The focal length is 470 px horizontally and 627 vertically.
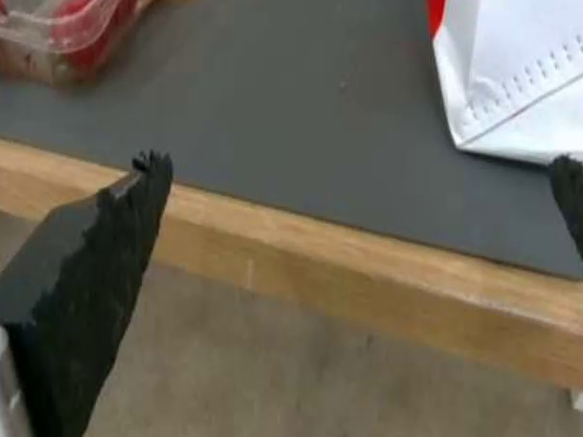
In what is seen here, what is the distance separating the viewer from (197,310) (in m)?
1.078

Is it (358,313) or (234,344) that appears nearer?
(358,313)

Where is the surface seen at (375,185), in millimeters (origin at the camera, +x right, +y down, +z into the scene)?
(36, -11, 196)

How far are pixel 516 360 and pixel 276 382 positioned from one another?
2.740ft

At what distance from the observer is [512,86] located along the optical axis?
0.180m

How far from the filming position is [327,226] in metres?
0.181

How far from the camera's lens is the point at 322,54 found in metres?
0.270

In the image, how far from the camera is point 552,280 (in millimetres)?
161

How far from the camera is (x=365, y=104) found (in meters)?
0.237

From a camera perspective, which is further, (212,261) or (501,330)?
(212,261)

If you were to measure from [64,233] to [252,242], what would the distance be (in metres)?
0.084

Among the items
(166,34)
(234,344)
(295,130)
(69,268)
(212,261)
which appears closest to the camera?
(69,268)

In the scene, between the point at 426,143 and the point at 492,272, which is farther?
the point at 426,143

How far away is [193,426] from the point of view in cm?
90.6

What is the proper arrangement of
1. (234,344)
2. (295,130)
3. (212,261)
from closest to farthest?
(212,261) → (295,130) → (234,344)

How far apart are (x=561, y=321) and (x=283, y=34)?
197mm

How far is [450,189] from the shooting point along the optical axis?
0.628 ft

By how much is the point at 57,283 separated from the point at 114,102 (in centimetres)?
15.9

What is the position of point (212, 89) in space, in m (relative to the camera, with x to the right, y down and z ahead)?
(-0.041, -0.051, 0.243)

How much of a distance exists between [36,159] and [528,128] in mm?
209

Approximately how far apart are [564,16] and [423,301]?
95 mm

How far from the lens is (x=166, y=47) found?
269mm

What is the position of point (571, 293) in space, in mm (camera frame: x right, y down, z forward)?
(98, 20, 157)
